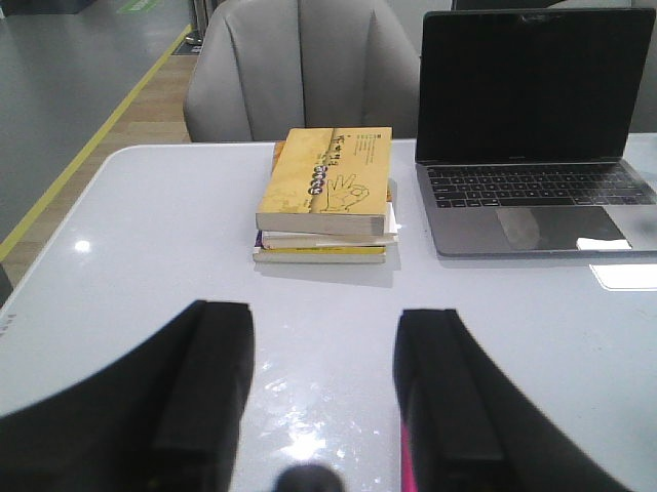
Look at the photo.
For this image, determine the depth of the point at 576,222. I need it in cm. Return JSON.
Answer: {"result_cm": 61.7}
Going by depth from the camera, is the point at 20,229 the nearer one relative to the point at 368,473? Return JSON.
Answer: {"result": false}
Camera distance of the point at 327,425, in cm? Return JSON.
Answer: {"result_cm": 42.0}
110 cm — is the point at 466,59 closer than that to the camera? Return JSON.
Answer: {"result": true}
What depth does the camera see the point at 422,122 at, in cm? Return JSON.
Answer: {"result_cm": 71.5}
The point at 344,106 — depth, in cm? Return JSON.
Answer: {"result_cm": 107.5}
